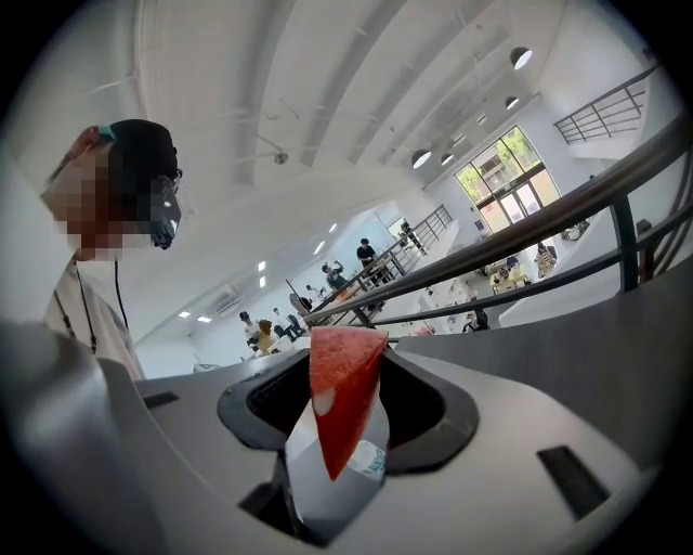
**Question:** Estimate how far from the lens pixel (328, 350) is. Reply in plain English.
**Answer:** Roughly 9.0 cm.

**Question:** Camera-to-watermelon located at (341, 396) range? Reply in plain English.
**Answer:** Somewhere near 7.3 cm.

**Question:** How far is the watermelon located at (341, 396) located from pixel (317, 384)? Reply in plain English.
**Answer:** Estimated: 1.4 cm.

